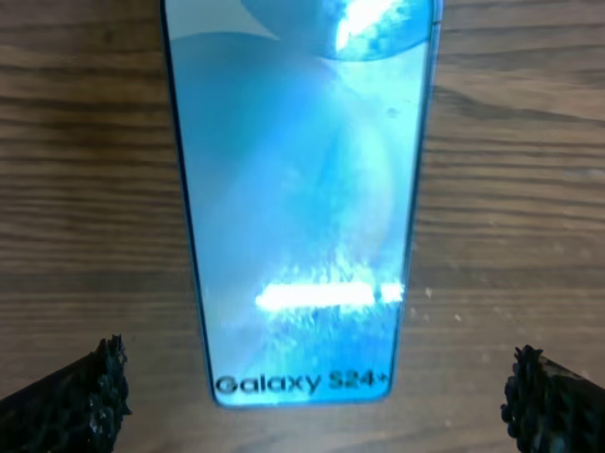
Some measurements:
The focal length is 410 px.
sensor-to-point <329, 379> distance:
16.4 cm
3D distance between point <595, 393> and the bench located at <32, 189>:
15.9 cm
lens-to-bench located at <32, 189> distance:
13.5 cm
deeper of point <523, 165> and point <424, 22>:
Point <523, 165>
